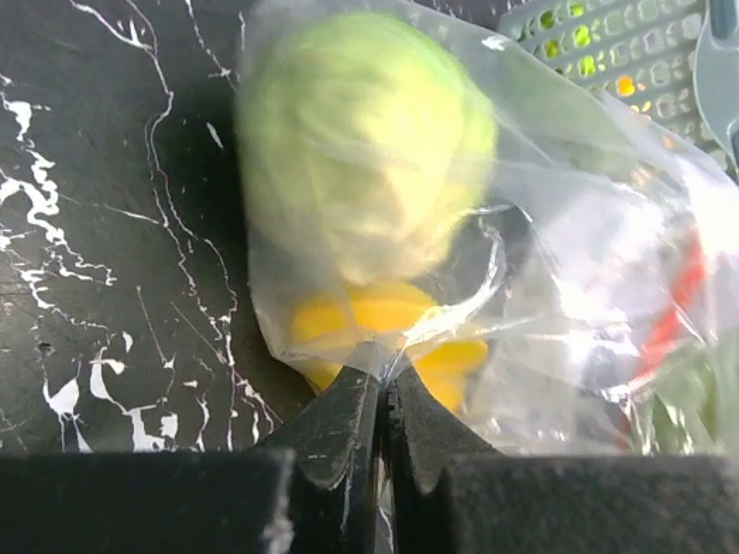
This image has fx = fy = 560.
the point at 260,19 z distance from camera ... 24 cm
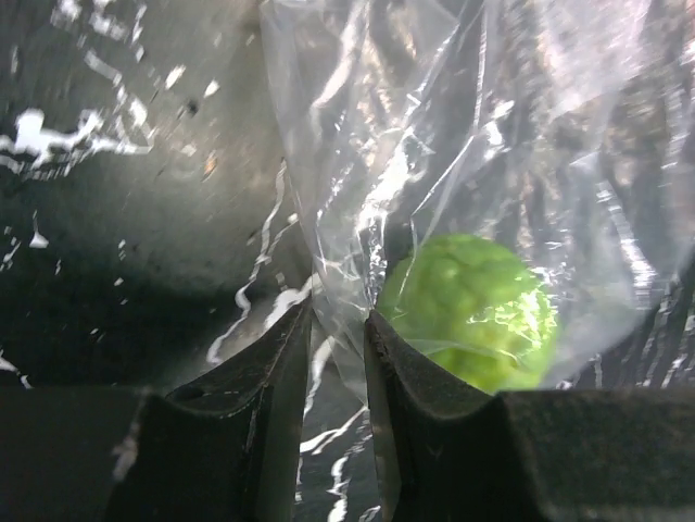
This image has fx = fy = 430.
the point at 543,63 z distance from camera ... 22 cm
